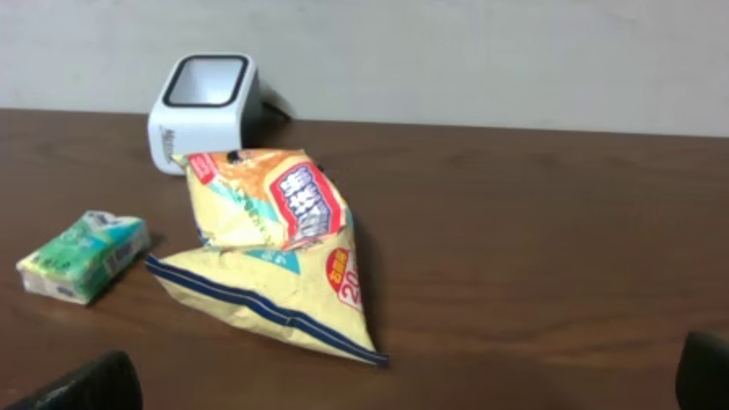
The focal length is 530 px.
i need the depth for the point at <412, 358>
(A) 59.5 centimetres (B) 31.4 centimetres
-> (B) 31.4 centimetres
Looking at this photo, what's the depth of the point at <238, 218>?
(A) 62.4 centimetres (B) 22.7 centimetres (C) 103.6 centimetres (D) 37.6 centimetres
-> (D) 37.6 centimetres
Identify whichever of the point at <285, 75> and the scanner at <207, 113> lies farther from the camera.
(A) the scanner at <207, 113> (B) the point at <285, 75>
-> (B) the point at <285, 75>
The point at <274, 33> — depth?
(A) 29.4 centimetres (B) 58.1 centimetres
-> (B) 58.1 centimetres
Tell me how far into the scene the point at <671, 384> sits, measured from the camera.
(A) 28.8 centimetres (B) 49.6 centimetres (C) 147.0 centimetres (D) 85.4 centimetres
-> (A) 28.8 centimetres
